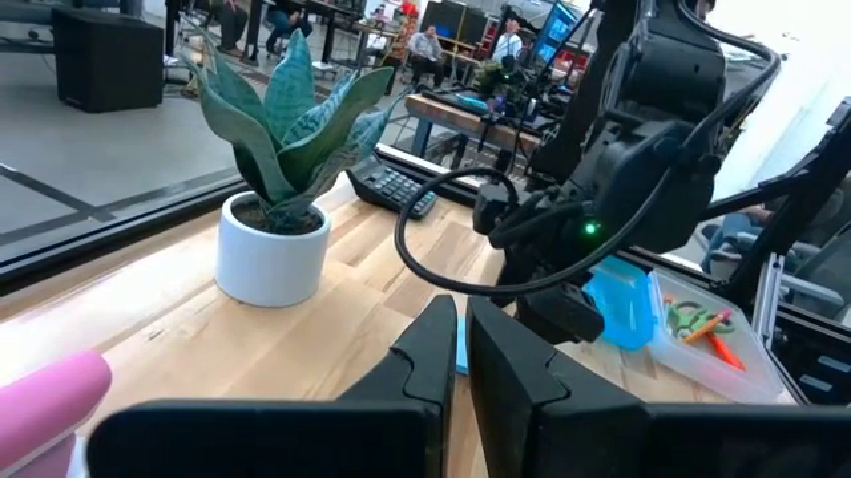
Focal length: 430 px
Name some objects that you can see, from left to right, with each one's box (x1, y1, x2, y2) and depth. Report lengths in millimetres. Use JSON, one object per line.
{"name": "wooden workbench", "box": [0, 179, 723, 478], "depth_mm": 351}
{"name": "pink bottle", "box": [0, 352, 112, 478], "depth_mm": 179}
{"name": "black speaker box", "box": [52, 8, 164, 113], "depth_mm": 2582}
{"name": "potted snake plant", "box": [193, 29, 392, 307], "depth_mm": 324}
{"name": "black calculator", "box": [347, 158, 437, 219], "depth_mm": 688}
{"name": "wooden workbench", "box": [406, 94, 540, 157], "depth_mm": 1831}
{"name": "clear plastic container", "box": [648, 271, 785, 404], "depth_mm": 475}
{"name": "orange marker", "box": [706, 332, 745, 370], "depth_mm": 555}

